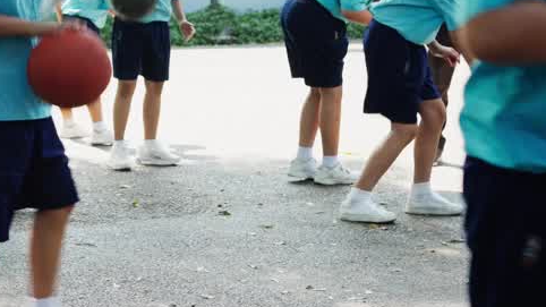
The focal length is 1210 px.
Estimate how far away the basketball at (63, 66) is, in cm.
405.5
